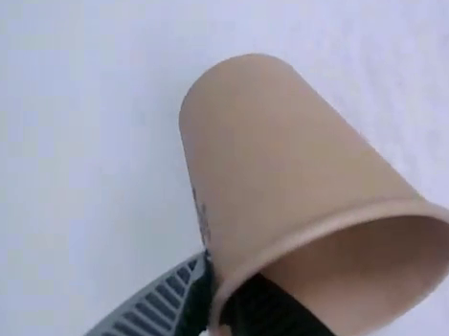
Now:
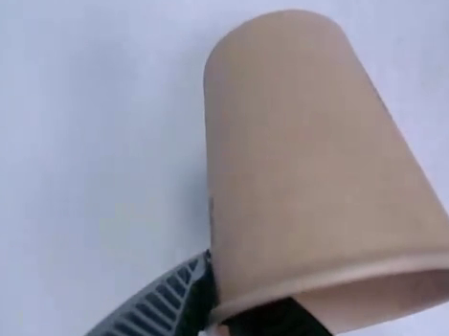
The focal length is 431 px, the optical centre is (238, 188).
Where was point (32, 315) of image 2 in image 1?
out of view
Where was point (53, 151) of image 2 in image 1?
[86, 210]
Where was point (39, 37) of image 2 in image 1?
[55, 104]
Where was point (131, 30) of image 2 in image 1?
[131, 75]
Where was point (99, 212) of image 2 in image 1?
[137, 262]
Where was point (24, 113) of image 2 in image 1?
[56, 179]
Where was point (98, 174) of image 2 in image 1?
[129, 224]
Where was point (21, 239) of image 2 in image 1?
[76, 301]
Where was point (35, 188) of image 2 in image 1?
[78, 248]
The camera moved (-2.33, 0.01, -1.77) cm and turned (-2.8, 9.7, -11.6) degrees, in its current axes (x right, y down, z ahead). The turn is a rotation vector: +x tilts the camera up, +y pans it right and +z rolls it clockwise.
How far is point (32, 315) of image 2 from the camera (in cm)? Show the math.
Match in image 1: out of view, so can't triangulate
Estimated depth ≈ 28.2 cm
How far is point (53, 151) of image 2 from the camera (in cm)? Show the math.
Match in image 1: (86, 210)
Lens distortion: small
Corrected for the turn = (86, 210) rotated by (2.8, -9.7, 11.6) degrees = (-1, 149)
Disparity in x = -1 - 53 = -54 px
Pixels from centre = -1 - 238 = -239 px
Depth = (focal length · move right - pixels from centre · move ahead) / disparity = (431 · (-2.33) - (-239) · (-1.77)) / (-54) = (-1004.23 - 423.03) / (-54) = -1427.26 / (-54) = 26.4 cm
